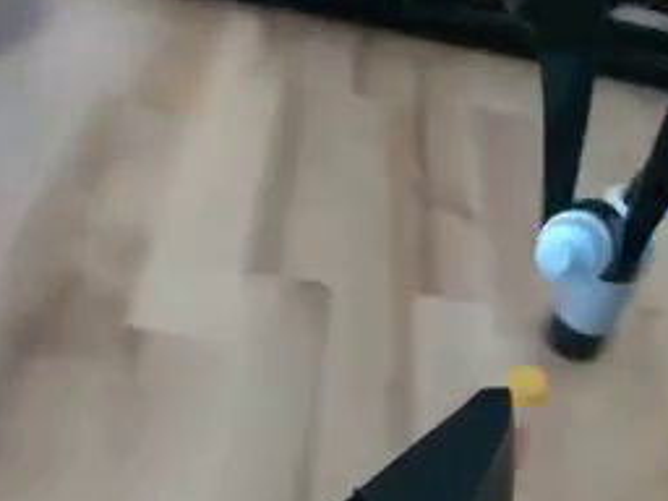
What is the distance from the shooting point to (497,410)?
0.315 feet

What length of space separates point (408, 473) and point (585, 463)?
32.4cm

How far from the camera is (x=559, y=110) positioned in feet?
0.71

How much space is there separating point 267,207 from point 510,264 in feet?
0.45

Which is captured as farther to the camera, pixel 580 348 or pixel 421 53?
pixel 421 53

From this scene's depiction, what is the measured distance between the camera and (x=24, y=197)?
46.5cm

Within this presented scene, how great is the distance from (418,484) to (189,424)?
30.7cm

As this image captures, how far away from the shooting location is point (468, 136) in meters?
0.56

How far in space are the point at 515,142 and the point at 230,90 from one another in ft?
0.61

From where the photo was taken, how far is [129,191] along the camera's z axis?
477 mm

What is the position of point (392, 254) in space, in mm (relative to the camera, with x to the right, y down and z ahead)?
(33, 2, 467)

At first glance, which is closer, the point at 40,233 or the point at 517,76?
the point at 40,233

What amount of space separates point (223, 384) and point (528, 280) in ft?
0.58

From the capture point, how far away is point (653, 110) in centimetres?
62.9

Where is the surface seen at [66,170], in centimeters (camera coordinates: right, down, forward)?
(-13.3, -4.1, 48.3)

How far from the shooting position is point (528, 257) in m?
0.48

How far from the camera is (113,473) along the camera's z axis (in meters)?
0.35

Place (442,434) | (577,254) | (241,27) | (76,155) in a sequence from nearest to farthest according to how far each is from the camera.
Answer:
1. (442,434)
2. (577,254)
3. (76,155)
4. (241,27)

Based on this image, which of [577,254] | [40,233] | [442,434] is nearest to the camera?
[442,434]

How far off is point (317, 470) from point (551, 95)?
20.6 centimetres

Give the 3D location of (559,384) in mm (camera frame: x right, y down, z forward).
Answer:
(112, 67, 410)

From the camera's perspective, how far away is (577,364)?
422 millimetres

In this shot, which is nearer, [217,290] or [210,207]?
[217,290]
